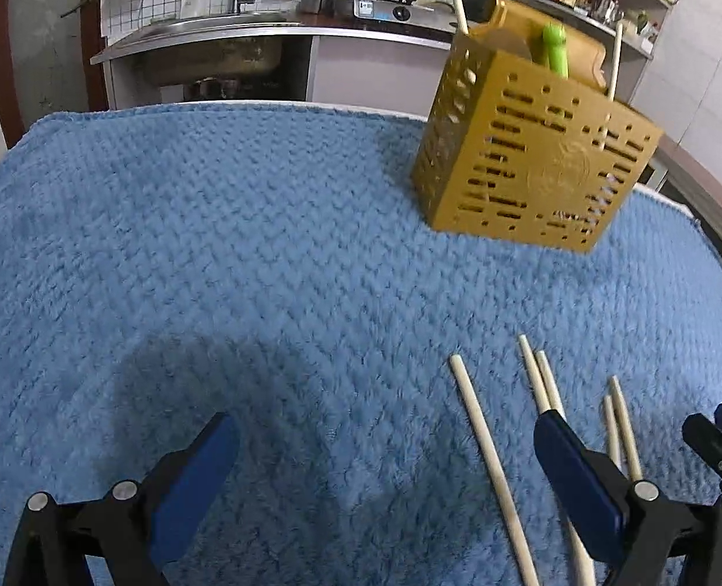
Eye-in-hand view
<question>the depth at the blue towel at 209,247?</question>
<answer>Roughly 20 centimetres from the viewpoint.</answer>
<question>Report the depth value at the green-handled utensil at 555,48.</question>
<answer>It's roughly 18 centimetres from the lens.</answer>
<question>Depth comparison between point 171,180 and point 468,361: which is farther?</question>
<answer>That would be point 171,180.</answer>
<question>Can you tell me whether the gold perforated utensil holder at 536,158 or point 616,244 is closer to the camera?</question>
<answer>Pretty sure it's the gold perforated utensil holder at 536,158.</answer>
<question>Which is at a greater distance from the camera, point 539,185 or point 103,374?</question>
<answer>I think point 539,185.</answer>
